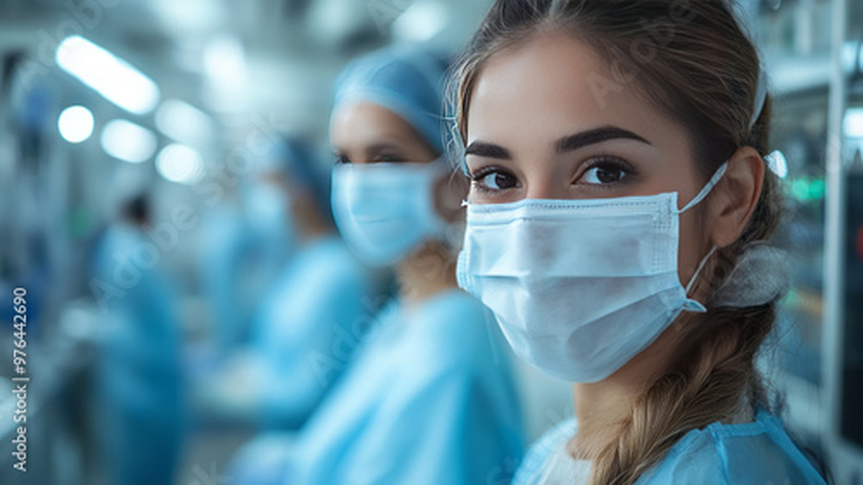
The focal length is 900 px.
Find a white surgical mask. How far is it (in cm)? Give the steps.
Position in the image: (579, 277)
Opposite edges: (461, 277), (699, 270)
Apparent size = sqrt((699 - 461)^2 + (277 - 270)^2) = 238 px
Actual size ≈ 16.7 cm
Depth = focal length * actual size / apparent size = 900 * 16.7 / 238 = 63.2 cm
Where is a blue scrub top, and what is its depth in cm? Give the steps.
Position in the image: (692, 456)
Opposite edges: (523, 463), (803, 456)
Apparent size = sqrt((803 - 523)^2 + (463 - 456)^2) = 280 px
Actual size ≈ 18.5 cm
Depth = focal length * actual size / apparent size = 900 * 18.5 / 280 = 59.5 cm
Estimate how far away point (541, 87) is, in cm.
61.5
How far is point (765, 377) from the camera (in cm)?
66.1
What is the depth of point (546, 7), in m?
0.641
